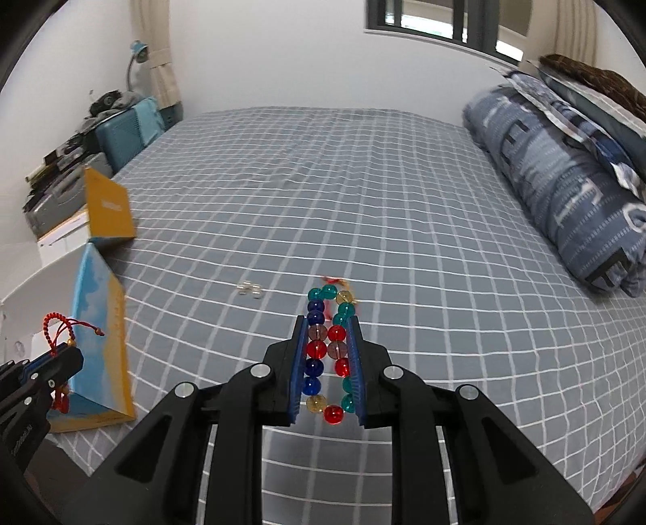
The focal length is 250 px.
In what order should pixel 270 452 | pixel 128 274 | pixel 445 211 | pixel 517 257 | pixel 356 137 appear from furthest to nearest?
1. pixel 356 137
2. pixel 445 211
3. pixel 517 257
4. pixel 128 274
5. pixel 270 452

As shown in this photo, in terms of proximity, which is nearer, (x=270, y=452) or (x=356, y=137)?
(x=270, y=452)

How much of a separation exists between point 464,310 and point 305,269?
0.244 metres

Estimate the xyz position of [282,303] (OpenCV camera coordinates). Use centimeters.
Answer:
(-6.3, 5.4, 32.6)

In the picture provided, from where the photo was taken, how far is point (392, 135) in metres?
0.776

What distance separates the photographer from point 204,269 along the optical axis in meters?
0.367

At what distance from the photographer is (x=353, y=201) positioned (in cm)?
52.5

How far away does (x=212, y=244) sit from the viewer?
41.1 cm

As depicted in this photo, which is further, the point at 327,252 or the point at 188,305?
the point at 327,252

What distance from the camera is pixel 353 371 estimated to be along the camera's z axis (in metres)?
0.084

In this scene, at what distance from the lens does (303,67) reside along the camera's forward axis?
81.6cm

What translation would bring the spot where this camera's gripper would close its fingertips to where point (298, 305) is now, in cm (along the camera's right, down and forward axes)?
(-4.3, 1.9, 19.5)

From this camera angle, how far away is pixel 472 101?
740 mm

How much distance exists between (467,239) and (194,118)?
4.159 ft

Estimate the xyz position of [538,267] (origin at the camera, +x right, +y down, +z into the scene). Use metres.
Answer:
(0.429, 0.010, 0.377)

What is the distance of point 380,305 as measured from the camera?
1.069ft

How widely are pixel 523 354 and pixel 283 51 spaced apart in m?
1.249

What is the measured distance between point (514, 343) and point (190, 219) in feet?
2.059

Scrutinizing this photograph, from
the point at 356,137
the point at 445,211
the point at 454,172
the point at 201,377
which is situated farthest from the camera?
the point at 356,137

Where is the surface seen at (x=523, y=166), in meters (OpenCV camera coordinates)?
(0.528, -0.264, 0.487)

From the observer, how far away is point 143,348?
0.844 feet

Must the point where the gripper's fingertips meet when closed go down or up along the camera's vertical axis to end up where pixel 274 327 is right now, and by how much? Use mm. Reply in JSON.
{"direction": "down", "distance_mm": 44}

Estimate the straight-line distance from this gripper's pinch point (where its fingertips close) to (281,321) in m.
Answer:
0.190

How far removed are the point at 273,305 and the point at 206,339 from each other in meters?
0.101

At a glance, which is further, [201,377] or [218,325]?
[218,325]

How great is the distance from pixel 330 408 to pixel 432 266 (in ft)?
1.094

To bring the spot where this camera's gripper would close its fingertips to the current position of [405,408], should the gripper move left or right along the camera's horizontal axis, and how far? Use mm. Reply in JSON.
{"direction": "right", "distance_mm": 20}
